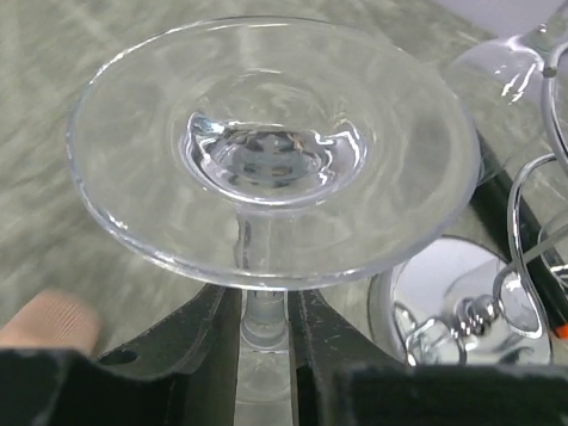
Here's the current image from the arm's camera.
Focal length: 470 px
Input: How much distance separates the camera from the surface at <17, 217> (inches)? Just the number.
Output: 12.1
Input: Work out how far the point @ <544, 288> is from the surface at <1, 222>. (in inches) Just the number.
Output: 15.9
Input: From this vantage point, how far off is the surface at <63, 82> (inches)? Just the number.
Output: 14.9
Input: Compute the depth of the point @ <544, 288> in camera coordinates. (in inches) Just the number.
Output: 14.7
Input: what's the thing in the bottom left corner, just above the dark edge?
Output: it's a blurry peach-coloured object with a rounded end, only partly in view.
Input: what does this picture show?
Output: a close-up of a black gripper pinching the stem of a clear glass, next to a curly metal rack over a greyish surface.
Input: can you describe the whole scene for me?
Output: a dark gripper is holding a clear glass by its stem, with the round base facing the camera. to the right there's a shiny curled metal rack with another clear glass piece on it, and a long dark object behind. the surface below is a blurry grey-green, and a peach-coloured thing pokes in at the lower left.
